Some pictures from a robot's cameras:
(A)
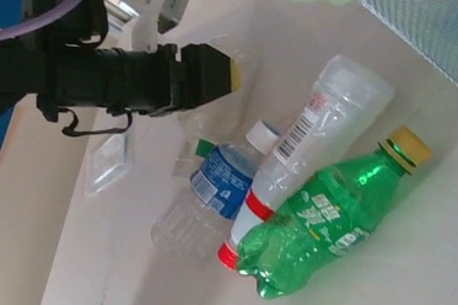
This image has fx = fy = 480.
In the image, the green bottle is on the right.
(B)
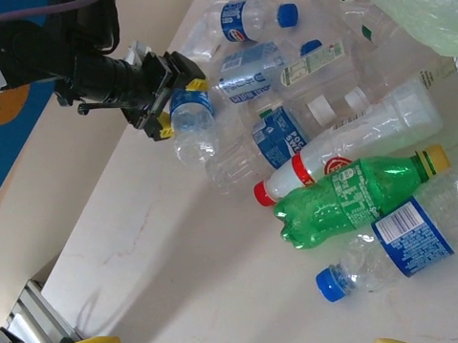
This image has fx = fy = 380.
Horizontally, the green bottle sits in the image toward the right.
